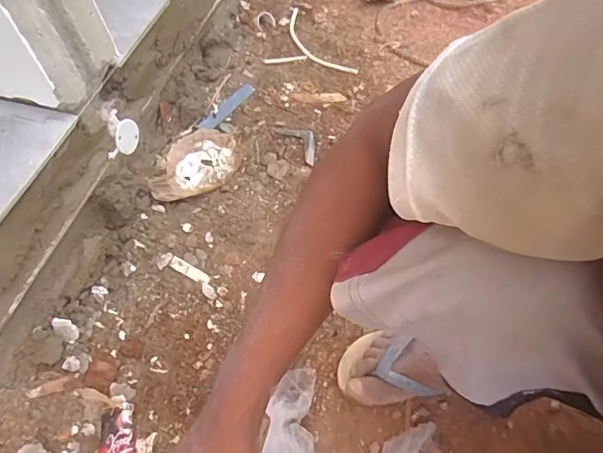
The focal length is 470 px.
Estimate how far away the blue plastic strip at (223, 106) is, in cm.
97.8
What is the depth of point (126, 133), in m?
0.826
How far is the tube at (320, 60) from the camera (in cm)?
106.9
